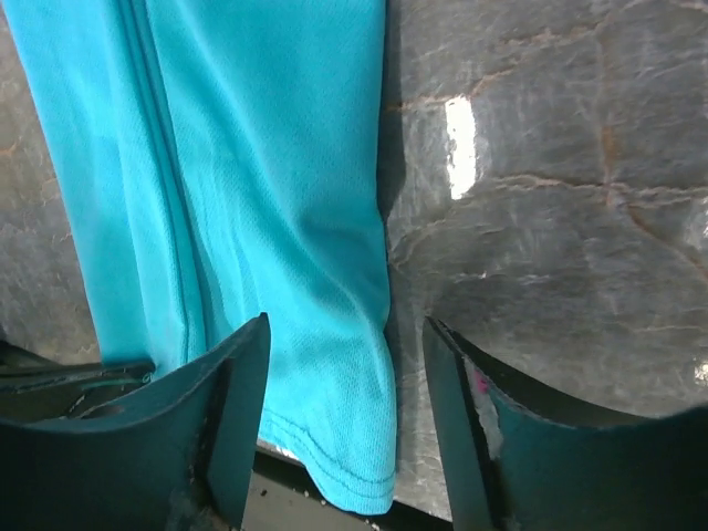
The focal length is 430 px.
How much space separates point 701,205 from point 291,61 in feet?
0.382

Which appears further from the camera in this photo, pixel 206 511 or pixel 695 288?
pixel 695 288

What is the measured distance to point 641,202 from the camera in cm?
10.6

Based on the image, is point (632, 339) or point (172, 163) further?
point (172, 163)

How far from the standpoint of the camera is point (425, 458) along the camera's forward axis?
17.6 centimetres

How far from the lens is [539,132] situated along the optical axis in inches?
4.46

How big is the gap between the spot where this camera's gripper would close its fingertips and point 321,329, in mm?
20

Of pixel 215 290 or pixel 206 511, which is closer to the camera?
pixel 206 511

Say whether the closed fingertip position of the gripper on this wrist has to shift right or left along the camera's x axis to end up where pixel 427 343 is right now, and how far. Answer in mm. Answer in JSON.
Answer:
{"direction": "right", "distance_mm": 27}

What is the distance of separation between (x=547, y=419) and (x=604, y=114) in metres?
0.079

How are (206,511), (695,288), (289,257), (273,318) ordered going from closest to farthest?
(206,511)
(695,288)
(289,257)
(273,318)

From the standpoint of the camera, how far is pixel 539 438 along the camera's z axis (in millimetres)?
59

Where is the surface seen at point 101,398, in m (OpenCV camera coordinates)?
(-0.148, 0.078, 0.252)

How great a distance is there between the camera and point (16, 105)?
26.4cm

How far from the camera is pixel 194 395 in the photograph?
83 mm

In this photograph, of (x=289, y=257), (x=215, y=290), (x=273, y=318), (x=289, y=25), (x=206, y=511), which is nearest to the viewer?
(x=206, y=511)

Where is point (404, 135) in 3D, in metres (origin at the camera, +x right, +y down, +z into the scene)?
(0.016, -0.041, 0.134)

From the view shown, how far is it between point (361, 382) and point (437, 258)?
59 millimetres

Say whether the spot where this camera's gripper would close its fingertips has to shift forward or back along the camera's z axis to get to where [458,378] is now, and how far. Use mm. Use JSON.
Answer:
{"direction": "back", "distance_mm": 47}

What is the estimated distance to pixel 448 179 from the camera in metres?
0.131

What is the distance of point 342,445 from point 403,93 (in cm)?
13.9

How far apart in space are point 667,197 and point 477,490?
0.082 m

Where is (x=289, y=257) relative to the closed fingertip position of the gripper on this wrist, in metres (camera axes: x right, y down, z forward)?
(-0.021, -0.024, 0.010)

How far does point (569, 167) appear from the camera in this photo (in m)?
0.112

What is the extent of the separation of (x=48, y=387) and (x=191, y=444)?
20.8 cm

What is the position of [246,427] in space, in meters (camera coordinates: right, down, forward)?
(-0.028, 0.043, 0.115)

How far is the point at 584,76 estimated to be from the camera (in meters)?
0.104
